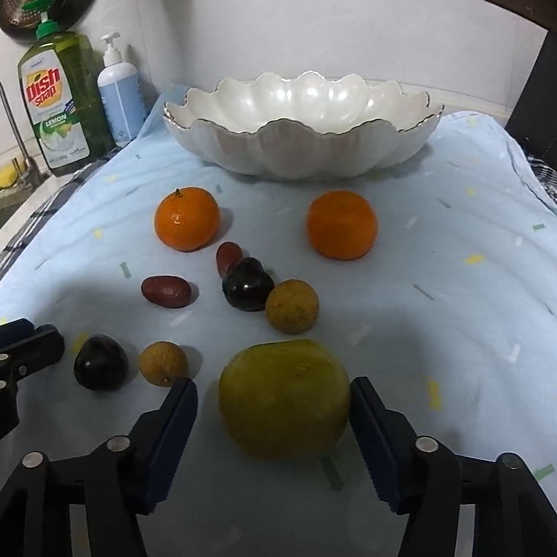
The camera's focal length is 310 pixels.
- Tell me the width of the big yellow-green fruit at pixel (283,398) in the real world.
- approx. 0.044 m
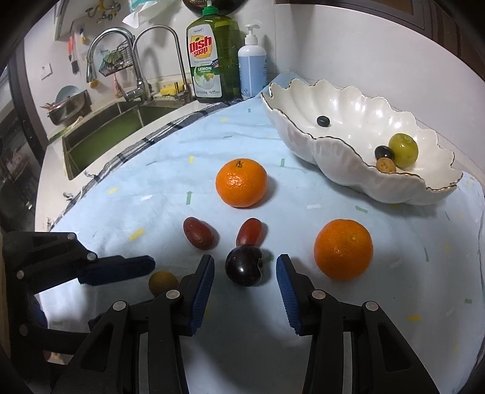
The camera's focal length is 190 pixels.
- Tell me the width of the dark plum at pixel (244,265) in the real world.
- approx. 0.025 m
